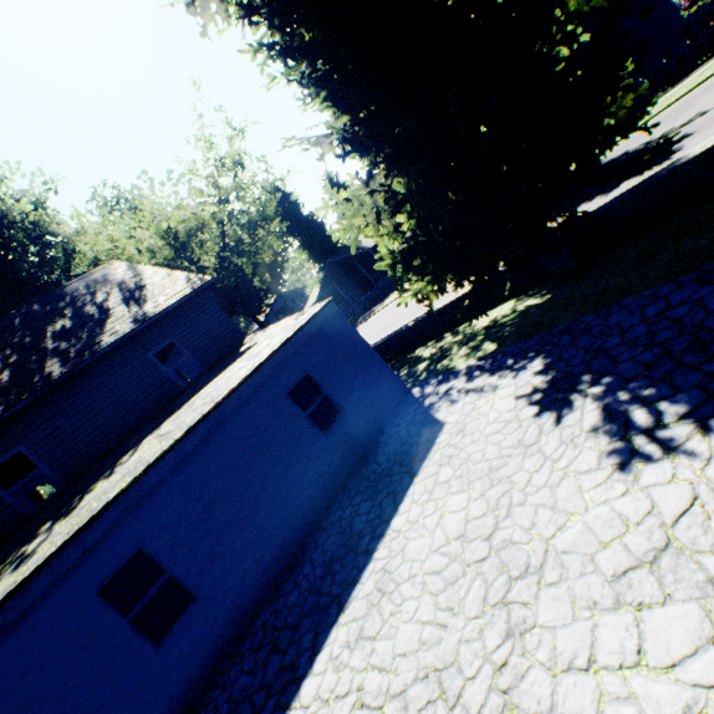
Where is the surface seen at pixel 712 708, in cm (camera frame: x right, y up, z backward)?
(225, -222, -258)

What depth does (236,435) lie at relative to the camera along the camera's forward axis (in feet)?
28.7

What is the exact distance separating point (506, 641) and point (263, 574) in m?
5.69

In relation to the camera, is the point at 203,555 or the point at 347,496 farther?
the point at 347,496

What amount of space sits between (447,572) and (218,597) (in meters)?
4.88

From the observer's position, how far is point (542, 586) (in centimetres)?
402

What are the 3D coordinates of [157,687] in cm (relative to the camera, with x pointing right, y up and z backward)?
(-332, -548, -673)

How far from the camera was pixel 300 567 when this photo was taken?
25.9 ft

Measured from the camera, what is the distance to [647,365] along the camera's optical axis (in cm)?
539

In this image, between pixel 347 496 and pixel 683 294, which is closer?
pixel 683 294

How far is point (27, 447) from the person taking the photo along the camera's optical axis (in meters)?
10.6

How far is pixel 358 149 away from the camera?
29.9 ft

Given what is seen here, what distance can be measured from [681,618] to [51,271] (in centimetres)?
2932

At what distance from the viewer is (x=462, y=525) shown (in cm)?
553

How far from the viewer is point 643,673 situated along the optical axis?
9.68 ft

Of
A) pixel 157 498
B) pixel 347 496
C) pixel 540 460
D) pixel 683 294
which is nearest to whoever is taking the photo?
pixel 540 460

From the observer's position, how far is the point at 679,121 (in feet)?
44.1

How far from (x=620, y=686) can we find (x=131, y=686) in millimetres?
7244

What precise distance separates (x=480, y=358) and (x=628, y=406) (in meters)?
4.62

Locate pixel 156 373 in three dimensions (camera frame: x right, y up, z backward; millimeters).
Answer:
(-6540, -541, -12947)

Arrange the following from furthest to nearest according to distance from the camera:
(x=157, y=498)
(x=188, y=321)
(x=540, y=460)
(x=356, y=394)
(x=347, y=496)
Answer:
(x=188, y=321) → (x=356, y=394) → (x=347, y=496) → (x=157, y=498) → (x=540, y=460)

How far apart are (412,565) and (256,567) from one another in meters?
3.98

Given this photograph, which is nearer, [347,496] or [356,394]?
[347,496]
